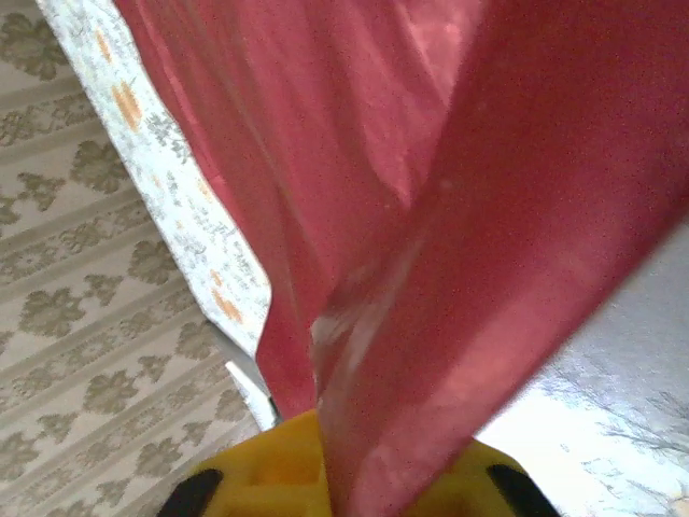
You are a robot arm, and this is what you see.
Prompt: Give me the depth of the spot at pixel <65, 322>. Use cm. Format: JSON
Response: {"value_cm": 54.0}

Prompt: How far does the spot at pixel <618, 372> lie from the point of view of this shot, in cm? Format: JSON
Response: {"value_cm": 9.5}

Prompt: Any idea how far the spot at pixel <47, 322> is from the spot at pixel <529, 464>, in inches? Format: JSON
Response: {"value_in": 23.1}

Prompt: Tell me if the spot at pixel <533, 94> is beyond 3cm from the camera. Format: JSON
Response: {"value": true}

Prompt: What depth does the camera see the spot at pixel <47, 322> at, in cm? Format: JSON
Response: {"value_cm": 52.8}

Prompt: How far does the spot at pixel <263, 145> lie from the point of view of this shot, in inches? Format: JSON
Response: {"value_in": 6.6}

